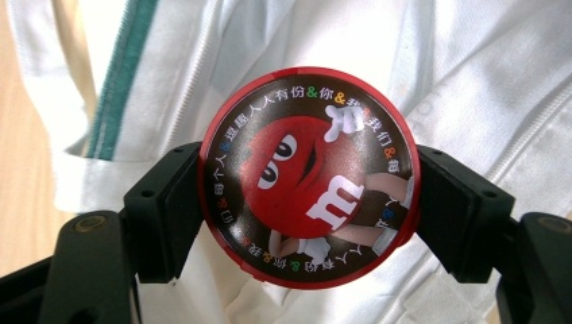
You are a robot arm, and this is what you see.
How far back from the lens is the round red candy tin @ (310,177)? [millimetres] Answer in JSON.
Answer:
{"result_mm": 76}
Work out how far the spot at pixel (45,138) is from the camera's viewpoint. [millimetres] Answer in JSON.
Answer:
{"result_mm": 214}
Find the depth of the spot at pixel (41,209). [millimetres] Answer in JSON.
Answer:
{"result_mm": 218}
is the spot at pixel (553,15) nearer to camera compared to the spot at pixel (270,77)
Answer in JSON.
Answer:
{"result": false}
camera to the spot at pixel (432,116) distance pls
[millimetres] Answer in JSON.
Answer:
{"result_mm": 163}
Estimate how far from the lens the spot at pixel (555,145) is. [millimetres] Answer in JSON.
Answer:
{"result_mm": 137}
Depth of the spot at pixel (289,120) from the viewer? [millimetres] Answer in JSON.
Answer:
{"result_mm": 76}
